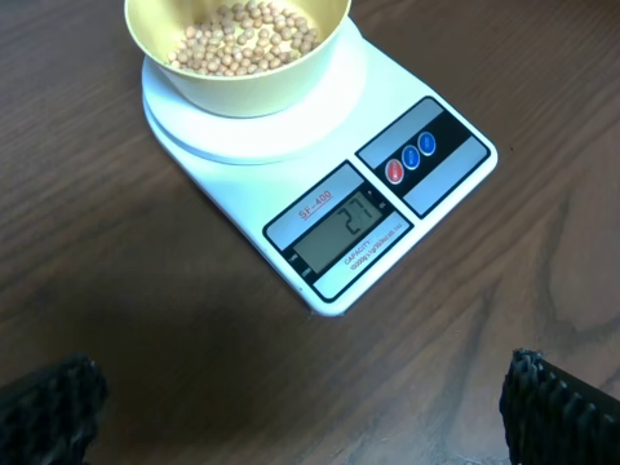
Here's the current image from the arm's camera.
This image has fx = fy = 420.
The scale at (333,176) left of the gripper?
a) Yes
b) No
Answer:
b
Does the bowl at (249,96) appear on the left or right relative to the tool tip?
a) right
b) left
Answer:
b
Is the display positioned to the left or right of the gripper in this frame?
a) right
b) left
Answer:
a
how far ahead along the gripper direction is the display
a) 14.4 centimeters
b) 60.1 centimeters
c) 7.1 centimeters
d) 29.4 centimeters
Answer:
a
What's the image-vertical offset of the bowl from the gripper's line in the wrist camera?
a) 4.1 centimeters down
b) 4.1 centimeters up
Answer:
b
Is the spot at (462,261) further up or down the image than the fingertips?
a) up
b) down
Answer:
a
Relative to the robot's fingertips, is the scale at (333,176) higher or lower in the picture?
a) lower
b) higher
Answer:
b
